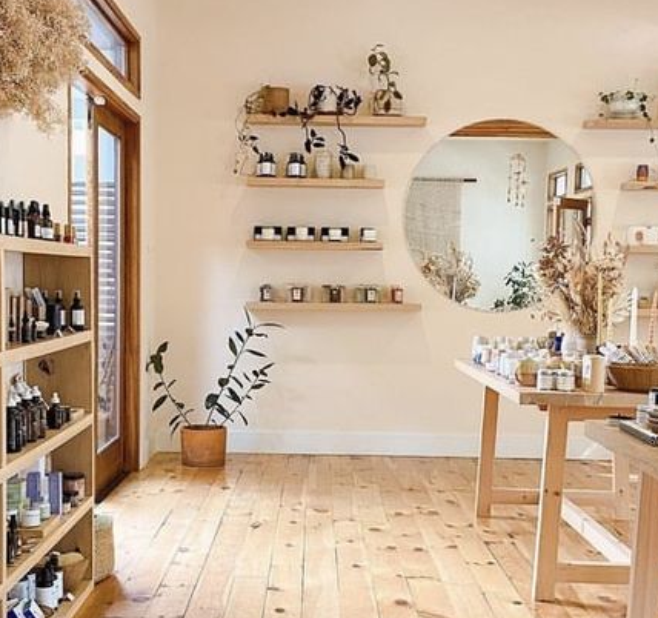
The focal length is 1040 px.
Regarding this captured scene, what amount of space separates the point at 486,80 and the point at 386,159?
771 millimetres

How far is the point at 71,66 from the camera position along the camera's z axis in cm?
344

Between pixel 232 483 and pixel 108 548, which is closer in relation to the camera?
pixel 108 548

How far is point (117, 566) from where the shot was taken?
3.94m

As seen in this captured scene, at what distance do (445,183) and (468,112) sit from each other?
1.47 feet

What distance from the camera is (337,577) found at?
12.6ft

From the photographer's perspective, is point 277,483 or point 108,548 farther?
point 277,483

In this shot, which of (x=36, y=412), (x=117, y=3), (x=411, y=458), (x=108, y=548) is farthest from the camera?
(x=411, y=458)

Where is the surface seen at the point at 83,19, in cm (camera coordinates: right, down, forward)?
(-82, -97, 350)

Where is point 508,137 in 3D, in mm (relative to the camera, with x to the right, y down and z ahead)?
(1096, -1048, 6412)

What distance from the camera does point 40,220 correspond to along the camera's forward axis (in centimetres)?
309

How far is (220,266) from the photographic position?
6438 millimetres

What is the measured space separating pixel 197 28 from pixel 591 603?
13.9ft

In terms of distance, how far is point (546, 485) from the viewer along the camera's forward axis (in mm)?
3714

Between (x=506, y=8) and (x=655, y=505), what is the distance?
176 inches

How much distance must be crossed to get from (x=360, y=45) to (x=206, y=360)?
2.15 metres

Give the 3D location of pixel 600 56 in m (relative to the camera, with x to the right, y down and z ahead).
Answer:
(1.65, -1.54, 6.40)

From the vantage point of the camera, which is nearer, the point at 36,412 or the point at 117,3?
the point at 36,412

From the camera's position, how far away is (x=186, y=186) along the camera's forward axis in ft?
21.0

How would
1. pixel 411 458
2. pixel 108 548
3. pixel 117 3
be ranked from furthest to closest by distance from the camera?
1. pixel 411 458
2. pixel 117 3
3. pixel 108 548

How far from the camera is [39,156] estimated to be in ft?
12.4

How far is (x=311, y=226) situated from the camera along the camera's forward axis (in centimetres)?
638

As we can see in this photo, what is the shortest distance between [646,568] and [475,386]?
3.92 meters
